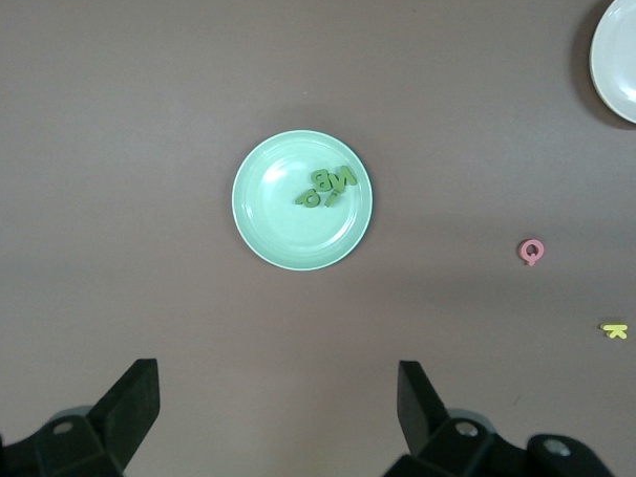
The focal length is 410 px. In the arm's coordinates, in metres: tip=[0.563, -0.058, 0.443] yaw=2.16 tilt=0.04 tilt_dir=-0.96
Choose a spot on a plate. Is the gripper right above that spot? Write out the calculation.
Plate: at (296, 236)
Going straight down, the gripper lands at: (308, 245)
Offset right in the picture: about -0.019 m
Offset up in the picture: about 0.014 m
Picture right, in the arm's axes = (cos(yaw), sin(yaw)) = (cos(2.16), sin(2.16)) = (-0.556, 0.831)
Picture up, in the arm's axes = (-sin(yaw), cos(yaw)) = (-0.831, -0.556)
Move = offset right * picture right + offset up * picture up = -0.019 * (-0.556, 0.831) + 0.014 * (-0.831, -0.556) = (-0.001, -0.024) m
New position = tip + move = (0.563, -0.058) + (-0.001, -0.024) = (0.562, -0.082) m
Length of the move = sqrt((-0.001)^2 + (-0.024)^2) = 0.024 m
Lined up (within 0.02 m)? 0.024 >= 0.02, so no
